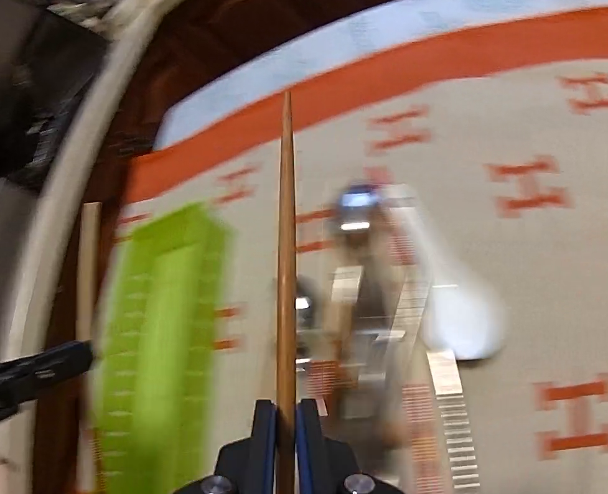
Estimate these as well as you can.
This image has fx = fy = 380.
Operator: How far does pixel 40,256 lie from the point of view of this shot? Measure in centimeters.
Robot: 44.4 centimeters.
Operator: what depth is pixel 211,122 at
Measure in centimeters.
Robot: 48.0 centimeters.
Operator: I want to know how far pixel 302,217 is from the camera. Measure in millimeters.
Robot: 318 millimeters.
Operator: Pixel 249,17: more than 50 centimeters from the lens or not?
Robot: Yep.
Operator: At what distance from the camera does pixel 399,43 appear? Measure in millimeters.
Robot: 358 millimeters.
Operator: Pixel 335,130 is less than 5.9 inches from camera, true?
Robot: Nope.
